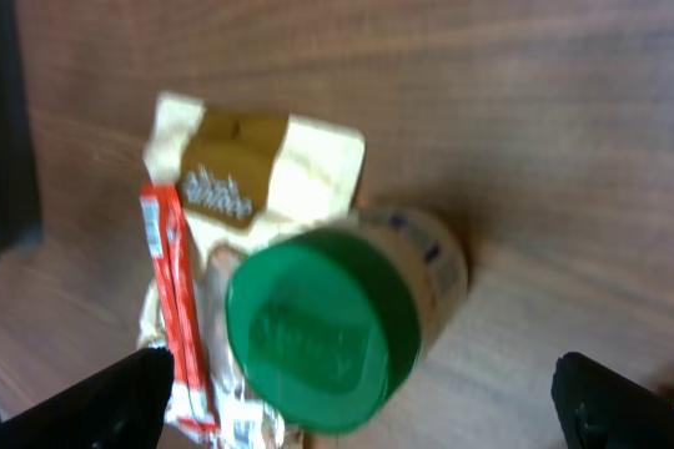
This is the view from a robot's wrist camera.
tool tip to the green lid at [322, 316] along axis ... 0.024 meters
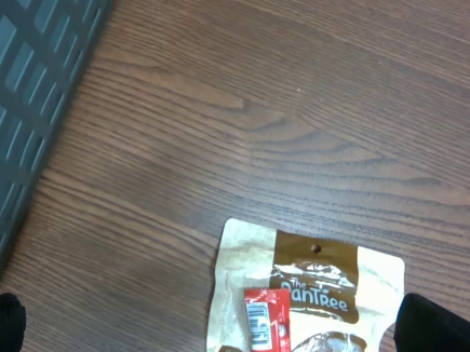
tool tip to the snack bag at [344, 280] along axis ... 0.147 meters
